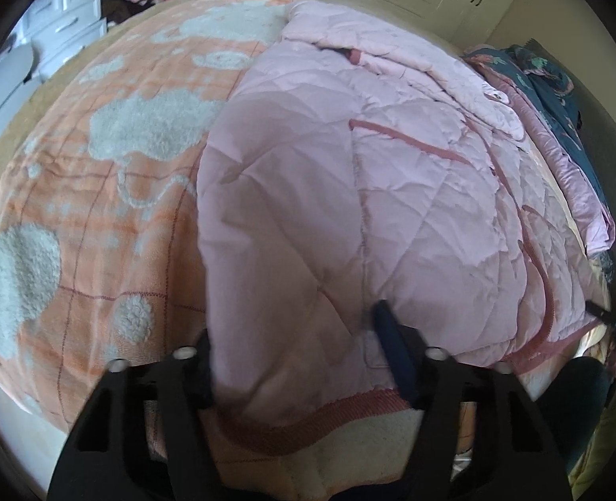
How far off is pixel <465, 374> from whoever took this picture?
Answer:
Approx. 6.0 centimetres
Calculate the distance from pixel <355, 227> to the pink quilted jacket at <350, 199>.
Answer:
Approx. 1.6 centimetres
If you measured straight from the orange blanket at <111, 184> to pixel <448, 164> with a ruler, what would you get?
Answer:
Approx. 25.5 centimetres
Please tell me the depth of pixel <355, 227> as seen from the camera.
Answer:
Approx. 12.5 centimetres
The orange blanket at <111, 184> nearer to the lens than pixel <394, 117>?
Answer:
Yes
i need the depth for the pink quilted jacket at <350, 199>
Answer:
Approx. 13.0 centimetres
